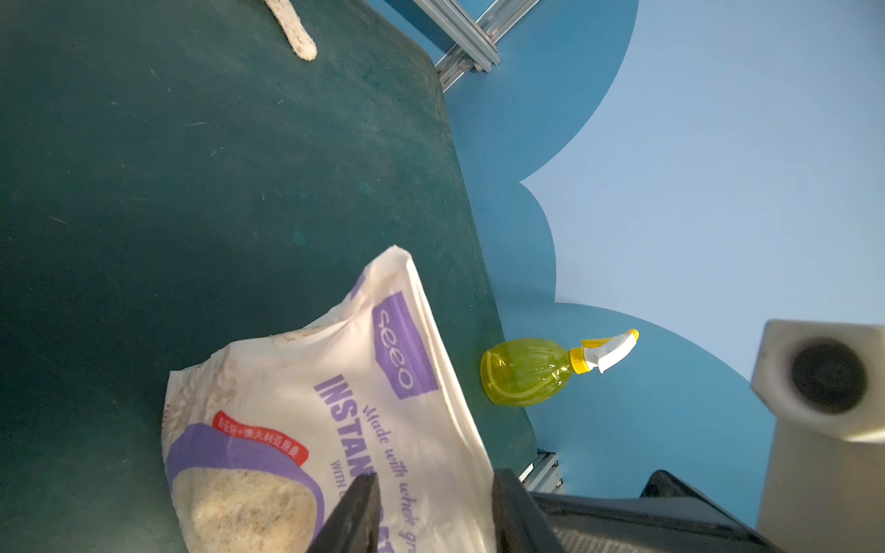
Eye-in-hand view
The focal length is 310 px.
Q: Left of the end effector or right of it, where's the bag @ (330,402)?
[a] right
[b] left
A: [b] left
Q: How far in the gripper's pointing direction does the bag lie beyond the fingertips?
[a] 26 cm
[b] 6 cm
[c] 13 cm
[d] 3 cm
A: [d] 3 cm
